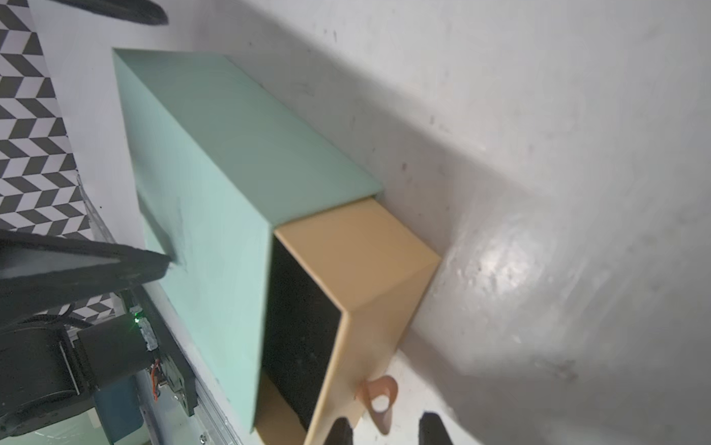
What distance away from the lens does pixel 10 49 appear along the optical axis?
0.41 metres

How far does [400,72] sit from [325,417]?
0.08 m

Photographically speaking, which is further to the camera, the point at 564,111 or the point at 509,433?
the point at 509,433

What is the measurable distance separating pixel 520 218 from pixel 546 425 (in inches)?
1.76

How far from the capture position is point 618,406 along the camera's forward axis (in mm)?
65

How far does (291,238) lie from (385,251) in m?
0.02

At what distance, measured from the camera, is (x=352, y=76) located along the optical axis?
0.283ft

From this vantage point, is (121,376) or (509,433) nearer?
(509,433)

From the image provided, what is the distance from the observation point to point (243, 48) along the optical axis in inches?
4.38

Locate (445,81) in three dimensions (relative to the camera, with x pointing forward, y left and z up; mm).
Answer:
(71, -18, 27)

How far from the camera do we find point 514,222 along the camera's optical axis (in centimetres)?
6.9

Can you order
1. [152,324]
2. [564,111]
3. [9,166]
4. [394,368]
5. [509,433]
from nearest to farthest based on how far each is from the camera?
[564,111]
[509,433]
[394,368]
[152,324]
[9,166]

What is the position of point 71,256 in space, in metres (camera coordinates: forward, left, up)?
(0.116, 0.098, -0.011)

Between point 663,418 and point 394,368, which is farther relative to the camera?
point 394,368

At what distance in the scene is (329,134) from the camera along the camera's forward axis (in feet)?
0.31

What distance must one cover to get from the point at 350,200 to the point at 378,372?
2.06 inches

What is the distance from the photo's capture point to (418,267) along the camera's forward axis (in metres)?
0.08

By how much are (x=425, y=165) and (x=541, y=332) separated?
0.136ft

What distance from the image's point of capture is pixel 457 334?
86 millimetres

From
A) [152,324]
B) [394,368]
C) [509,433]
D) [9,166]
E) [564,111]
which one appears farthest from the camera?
[9,166]

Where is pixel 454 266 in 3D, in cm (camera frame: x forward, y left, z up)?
(8.1, -2.4, -1.0)

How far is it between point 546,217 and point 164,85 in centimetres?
11.5

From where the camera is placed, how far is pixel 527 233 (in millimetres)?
68
